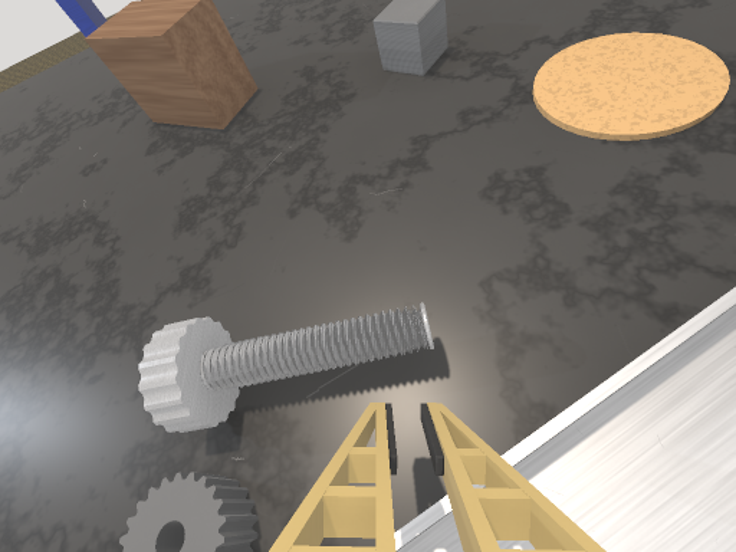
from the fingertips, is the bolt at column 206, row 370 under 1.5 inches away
no
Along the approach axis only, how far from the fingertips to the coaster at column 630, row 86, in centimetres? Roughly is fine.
12
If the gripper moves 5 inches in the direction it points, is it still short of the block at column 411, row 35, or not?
yes
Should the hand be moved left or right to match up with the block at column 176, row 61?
left
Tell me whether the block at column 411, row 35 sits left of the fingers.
no
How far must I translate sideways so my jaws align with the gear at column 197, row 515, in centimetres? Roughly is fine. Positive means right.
-7
